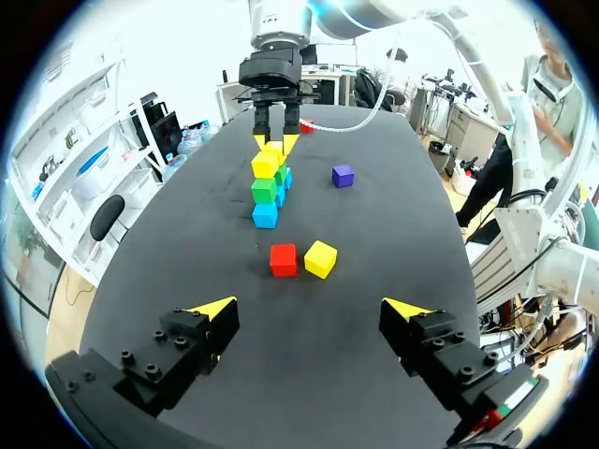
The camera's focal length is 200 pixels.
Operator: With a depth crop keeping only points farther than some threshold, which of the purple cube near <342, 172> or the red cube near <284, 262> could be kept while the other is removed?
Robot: The purple cube.
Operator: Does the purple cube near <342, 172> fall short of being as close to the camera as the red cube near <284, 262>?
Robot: Yes.
